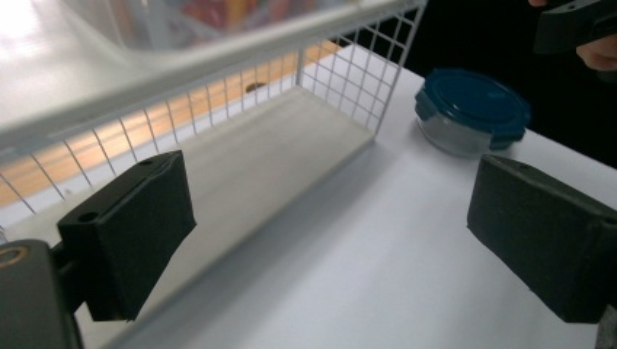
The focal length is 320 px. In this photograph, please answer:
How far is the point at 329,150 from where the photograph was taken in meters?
0.407

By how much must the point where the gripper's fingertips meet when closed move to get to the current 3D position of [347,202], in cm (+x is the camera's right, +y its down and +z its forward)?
(3.5, 3.1, 26.1)

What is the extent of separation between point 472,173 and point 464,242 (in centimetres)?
12.2

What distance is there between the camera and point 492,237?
8.9cm

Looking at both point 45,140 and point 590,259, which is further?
point 45,140

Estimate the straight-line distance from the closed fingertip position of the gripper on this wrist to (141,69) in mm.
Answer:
109

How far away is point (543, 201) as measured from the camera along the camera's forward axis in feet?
0.239

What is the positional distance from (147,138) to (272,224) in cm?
19.9

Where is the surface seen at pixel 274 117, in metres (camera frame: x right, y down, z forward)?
(-0.048, -0.081, 0.443)

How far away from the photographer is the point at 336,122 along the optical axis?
1.478 feet

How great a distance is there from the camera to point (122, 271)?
0.220 ft

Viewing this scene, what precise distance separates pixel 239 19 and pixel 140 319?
23.7cm

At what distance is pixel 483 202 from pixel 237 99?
41.5 centimetres

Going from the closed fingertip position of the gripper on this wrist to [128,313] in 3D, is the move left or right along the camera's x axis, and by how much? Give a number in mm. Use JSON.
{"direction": "left", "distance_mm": 49}

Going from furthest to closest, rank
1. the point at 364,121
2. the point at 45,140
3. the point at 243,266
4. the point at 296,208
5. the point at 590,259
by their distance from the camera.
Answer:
the point at 364,121 > the point at 296,208 > the point at 243,266 > the point at 45,140 > the point at 590,259

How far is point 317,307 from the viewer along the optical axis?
286 millimetres

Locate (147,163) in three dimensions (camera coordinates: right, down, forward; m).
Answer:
(-0.044, -0.003, 0.087)

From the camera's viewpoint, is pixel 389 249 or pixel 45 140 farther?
pixel 389 249

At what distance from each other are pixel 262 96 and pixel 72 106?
36.6 cm

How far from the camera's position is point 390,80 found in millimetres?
579

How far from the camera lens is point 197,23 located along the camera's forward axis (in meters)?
0.158

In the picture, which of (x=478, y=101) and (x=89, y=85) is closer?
(x=89, y=85)

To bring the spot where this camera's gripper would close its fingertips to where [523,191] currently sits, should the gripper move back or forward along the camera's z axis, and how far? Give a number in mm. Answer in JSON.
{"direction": "back", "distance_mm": 34}

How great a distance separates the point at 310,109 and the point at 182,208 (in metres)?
0.390

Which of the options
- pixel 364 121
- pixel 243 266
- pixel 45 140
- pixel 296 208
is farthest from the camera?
pixel 364 121

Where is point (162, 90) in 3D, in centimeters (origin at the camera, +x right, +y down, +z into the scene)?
(-7.1, -4.1, 15.3)

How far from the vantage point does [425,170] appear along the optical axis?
0.428 m
